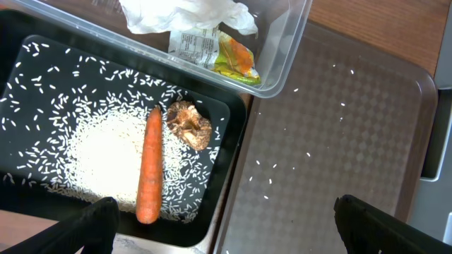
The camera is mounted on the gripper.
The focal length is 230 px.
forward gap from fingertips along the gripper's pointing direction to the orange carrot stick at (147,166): 145 millimetres
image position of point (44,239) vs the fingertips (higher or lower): lower
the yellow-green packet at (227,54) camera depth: 257 millimetres
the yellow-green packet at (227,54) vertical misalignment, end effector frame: up: 32 millimetres
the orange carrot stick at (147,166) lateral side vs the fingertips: left
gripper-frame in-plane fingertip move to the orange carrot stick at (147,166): left: 91 millimetres and down: 83 millimetres
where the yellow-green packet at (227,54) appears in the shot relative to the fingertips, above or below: above
